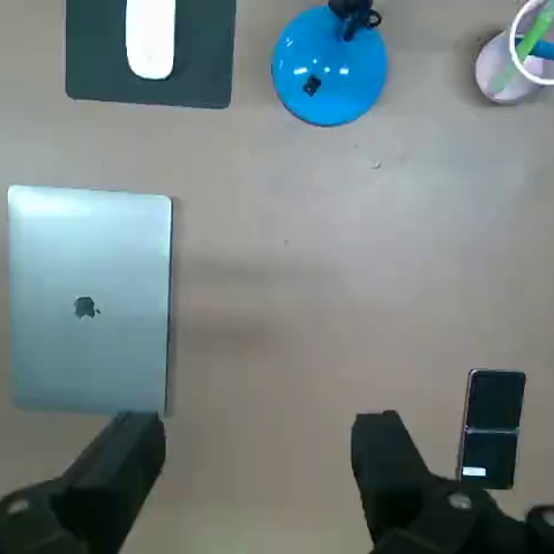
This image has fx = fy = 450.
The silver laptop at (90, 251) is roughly 8 inches across.
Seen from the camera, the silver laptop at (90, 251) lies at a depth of 23 inches.
